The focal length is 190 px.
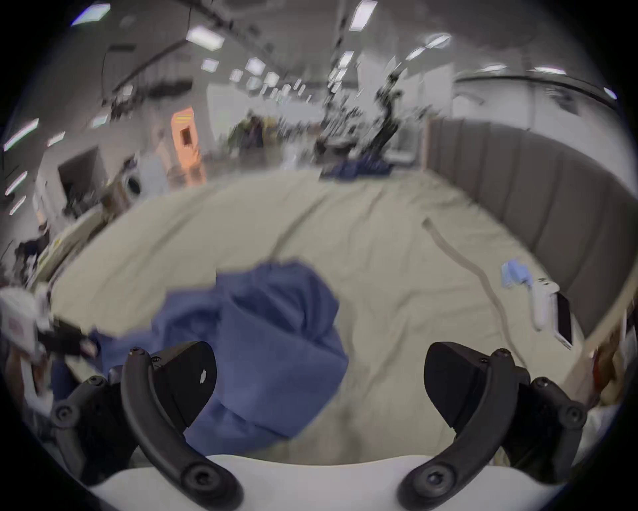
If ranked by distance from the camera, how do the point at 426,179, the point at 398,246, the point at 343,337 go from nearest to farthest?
1. the point at 343,337
2. the point at 398,246
3. the point at 426,179

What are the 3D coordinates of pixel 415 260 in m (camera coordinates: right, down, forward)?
(0.183, 0.009, 0.330)

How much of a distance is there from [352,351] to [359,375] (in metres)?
0.033

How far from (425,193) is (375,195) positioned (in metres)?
0.221

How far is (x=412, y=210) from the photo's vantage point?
49.5cm

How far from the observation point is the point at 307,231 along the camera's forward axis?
0.424 meters

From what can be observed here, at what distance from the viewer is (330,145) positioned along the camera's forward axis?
3.595m

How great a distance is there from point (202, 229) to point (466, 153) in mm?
1010

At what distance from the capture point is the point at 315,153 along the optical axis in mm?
3996

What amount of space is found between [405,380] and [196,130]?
28.275 feet

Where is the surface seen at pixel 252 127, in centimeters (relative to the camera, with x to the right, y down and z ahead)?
(-241.1, -465.8, 557.4)

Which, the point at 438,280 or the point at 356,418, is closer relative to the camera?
the point at 356,418

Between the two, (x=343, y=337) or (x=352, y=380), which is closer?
(x=352, y=380)

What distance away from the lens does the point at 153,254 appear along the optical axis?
0.384 meters

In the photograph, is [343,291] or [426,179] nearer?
[343,291]

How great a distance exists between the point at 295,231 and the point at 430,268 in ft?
0.966

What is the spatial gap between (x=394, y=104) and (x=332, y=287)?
8.318 feet

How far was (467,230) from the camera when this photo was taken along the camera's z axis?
0.408 m

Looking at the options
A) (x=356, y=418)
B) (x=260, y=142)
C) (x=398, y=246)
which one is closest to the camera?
(x=356, y=418)

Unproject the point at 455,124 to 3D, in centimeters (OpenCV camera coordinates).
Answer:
(60.9, -58.6, 56.2)

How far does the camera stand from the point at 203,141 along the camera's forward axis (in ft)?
18.403

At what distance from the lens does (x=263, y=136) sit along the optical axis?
228.83 inches

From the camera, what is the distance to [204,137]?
216.24 inches
